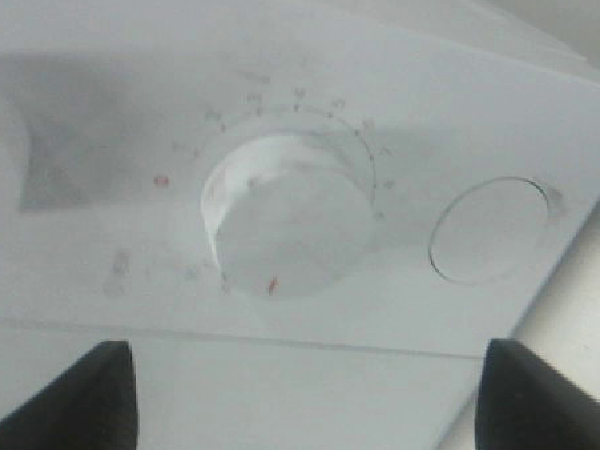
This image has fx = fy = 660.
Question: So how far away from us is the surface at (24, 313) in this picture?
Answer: Approximately 6.3 in.

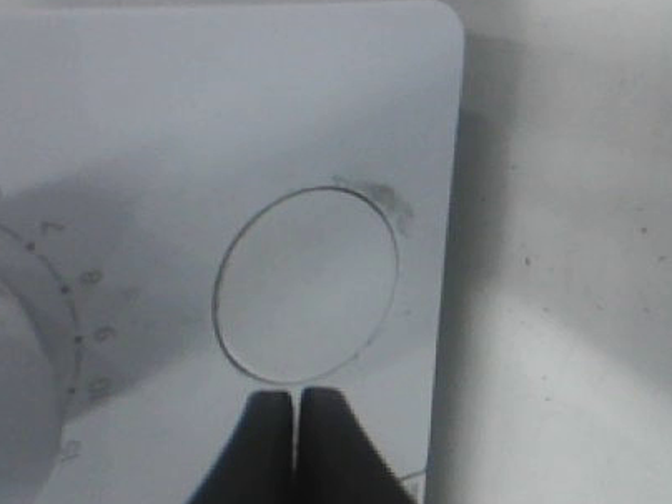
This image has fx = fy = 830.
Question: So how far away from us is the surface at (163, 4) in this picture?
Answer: Approximately 4.5 in.

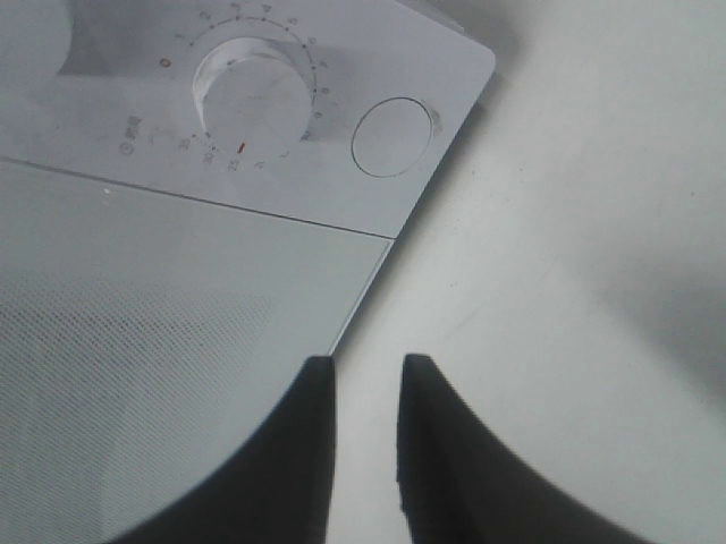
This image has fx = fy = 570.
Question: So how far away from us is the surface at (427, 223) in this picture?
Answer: Approximately 10.9 in.

